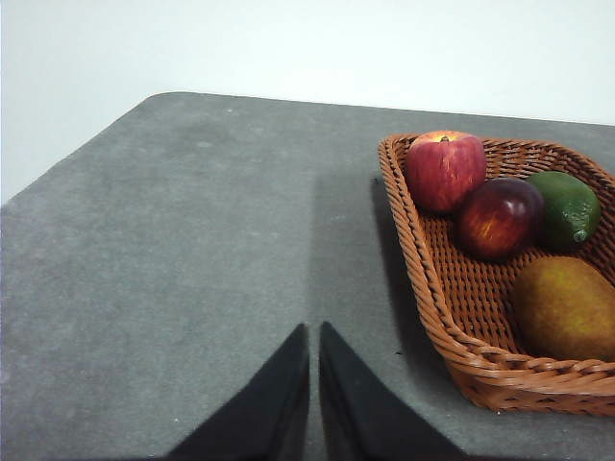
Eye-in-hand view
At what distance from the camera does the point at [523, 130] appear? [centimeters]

66.0 centimeters

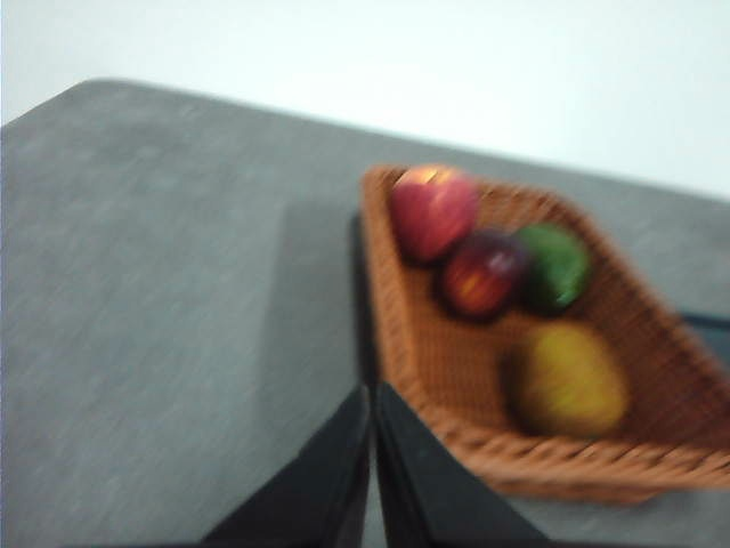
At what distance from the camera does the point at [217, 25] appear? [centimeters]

63.9 centimeters

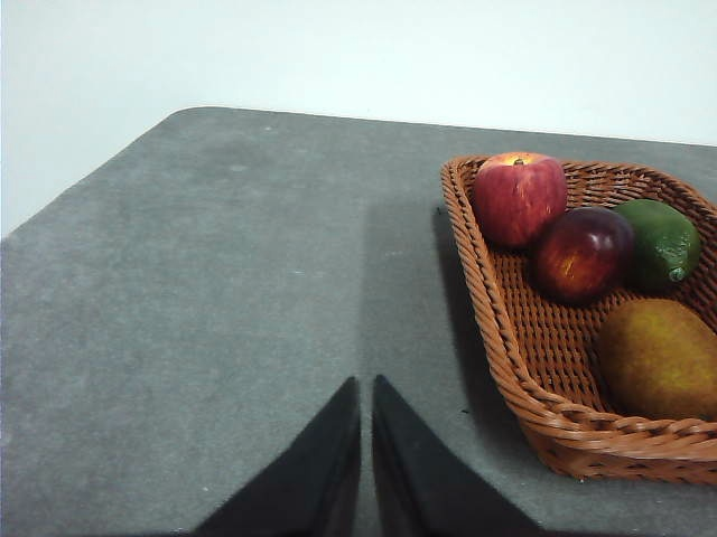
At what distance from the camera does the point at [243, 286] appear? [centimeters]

35.7 centimeters

